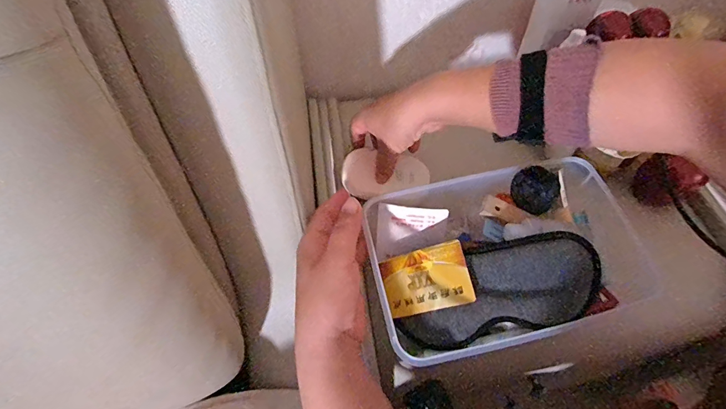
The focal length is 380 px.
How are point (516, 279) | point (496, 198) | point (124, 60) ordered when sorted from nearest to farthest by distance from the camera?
point (124, 60) < point (516, 279) < point (496, 198)

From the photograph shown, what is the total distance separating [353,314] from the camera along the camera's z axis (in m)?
0.309

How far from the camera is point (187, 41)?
0.238 metres

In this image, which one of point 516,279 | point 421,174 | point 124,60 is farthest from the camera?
point 421,174

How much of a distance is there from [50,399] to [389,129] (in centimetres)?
37.5

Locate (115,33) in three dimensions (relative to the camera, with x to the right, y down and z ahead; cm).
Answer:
(-14.7, -10.2, 23.5)

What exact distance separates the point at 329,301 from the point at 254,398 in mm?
173

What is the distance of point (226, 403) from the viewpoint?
0.370 metres

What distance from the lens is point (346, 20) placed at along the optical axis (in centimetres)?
48.5

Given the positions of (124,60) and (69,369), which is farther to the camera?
(69,369)

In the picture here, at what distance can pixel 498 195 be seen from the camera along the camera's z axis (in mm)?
368

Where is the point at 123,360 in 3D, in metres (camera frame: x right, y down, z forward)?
(-0.206, 0.136, 0.346)

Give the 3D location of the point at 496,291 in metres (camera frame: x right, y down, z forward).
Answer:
(0.116, 0.075, 0.327)

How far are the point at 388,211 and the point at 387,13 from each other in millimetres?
281

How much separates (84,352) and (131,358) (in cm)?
3.5

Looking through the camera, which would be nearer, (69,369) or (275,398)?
(69,369)

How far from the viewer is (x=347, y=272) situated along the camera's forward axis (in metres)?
0.311

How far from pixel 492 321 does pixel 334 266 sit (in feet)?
0.489

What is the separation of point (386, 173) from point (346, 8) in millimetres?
213

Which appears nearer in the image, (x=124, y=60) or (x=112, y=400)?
(x=124, y=60)

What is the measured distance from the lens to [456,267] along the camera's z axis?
1.084 feet

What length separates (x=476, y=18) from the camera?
1.703 ft

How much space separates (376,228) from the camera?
0.385 metres
